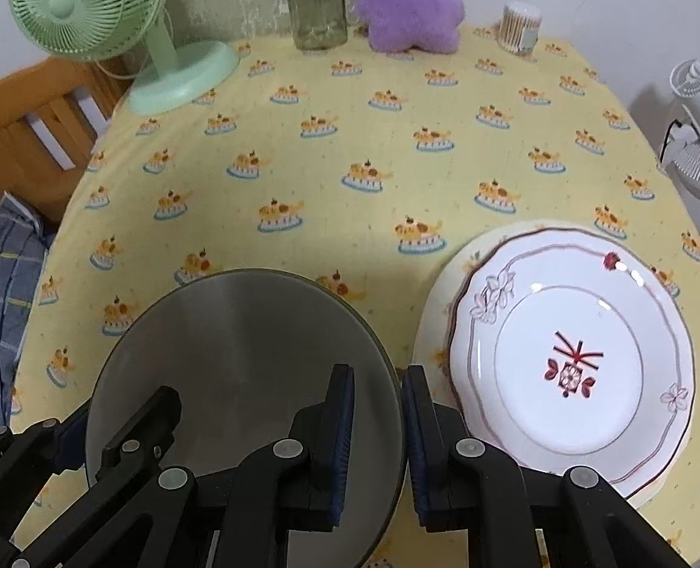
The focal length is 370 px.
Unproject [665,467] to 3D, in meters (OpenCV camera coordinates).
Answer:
(0.183, 0.109, 0.138)

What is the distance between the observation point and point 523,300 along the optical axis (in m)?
0.222

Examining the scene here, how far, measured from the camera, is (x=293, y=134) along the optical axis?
0.351 m

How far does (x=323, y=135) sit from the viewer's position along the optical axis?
346mm

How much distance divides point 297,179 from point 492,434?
258 millimetres

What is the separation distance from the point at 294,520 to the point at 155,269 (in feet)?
0.915

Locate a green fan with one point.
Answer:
(94, 9)

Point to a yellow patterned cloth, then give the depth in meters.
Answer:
(378, 160), 0.325 meters

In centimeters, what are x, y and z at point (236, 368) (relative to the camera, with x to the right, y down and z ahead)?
(-5.1, 3.7, 15.6)

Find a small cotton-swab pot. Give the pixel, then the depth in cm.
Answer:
[519, 27], 38.0 cm

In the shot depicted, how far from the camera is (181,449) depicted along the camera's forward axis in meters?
0.146

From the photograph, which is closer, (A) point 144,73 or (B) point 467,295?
(B) point 467,295

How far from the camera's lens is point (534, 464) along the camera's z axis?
16.4cm

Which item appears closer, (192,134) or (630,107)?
(192,134)

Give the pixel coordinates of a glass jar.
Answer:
(317, 3)

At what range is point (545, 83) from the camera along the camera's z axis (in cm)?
37.9

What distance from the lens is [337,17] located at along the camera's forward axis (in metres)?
0.393

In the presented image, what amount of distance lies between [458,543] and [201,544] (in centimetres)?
18.4

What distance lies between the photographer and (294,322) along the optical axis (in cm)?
14.6

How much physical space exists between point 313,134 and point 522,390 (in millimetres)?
295

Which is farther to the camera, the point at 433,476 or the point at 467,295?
the point at 467,295
